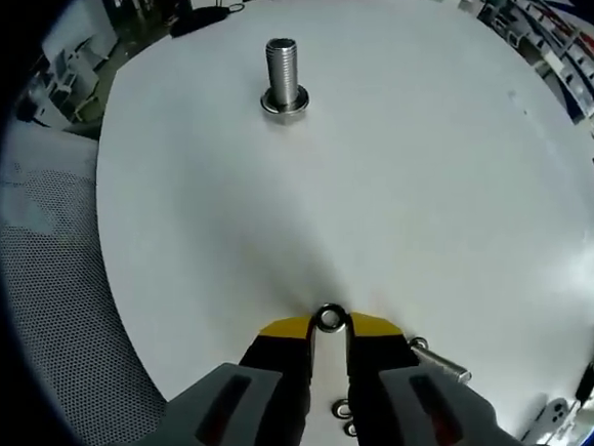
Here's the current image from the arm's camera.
what depth is the threaded stud seen at (x=282, y=72) at
I need it in mm. Tell me briefly. Answer: From the viewpoint of this photo, the threaded stud seen at (x=282, y=72) is 112 mm away.
camera distance: the surface at (x=376, y=42) less than the small steel washer seen at (x=330, y=318)? Answer yes or no. Answer: no
How far does the camera sit from the surface at (x=268, y=194) in mm? Tell me briefly. Answer: The surface at (x=268, y=194) is at a depth of 141 mm.
What's the depth of the white bench seen at (x=468, y=177) in this frame in mm? Tell me briefly. Answer: In this image, the depth of the white bench seen at (x=468, y=177) is roughly 140 mm.
